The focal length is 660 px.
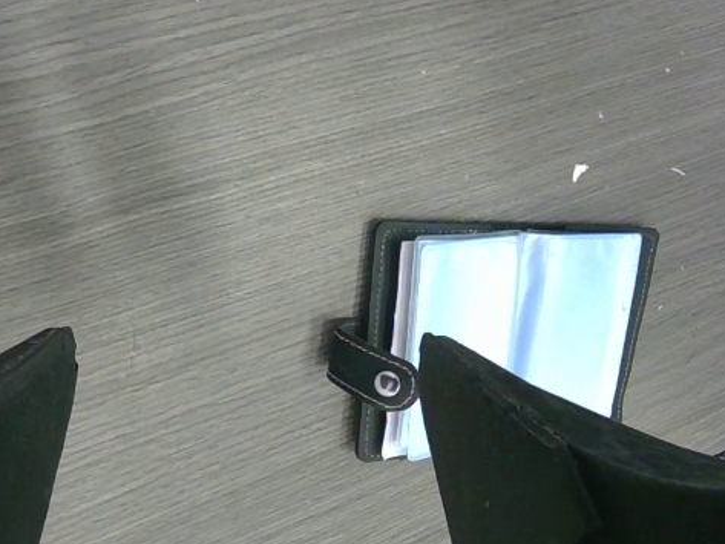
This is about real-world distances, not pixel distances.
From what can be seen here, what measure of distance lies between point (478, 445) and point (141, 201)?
160 millimetres

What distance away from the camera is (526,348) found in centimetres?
31.9

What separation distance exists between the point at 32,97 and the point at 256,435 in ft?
0.515

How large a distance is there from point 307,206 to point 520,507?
0.179 m

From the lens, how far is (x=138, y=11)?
214 mm

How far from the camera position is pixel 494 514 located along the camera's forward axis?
0.107m

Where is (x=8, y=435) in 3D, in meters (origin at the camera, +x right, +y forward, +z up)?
(-0.058, 0.102, -0.027)

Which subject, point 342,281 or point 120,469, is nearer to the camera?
point 120,469

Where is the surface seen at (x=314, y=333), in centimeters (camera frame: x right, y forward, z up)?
(-2.0, 27.5, -2.5)

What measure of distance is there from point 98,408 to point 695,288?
0.313 meters

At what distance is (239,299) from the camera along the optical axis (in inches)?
10.06

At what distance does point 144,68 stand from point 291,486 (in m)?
0.182

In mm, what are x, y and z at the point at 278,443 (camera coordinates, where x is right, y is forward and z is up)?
(-36, 278, -72)

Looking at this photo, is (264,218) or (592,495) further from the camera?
(264,218)

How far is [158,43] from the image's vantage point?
8.67 inches

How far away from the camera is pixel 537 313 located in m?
0.318

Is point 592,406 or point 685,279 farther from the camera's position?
point 685,279

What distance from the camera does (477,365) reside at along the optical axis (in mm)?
120

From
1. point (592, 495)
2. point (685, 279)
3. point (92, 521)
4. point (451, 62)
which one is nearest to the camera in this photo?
point (592, 495)

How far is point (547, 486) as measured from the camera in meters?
0.089

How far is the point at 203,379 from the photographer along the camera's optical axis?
0.836ft

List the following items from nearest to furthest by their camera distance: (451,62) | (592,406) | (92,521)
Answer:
(92,521) < (451,62) < (592,406)

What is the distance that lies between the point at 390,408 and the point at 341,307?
4.7 centimetres
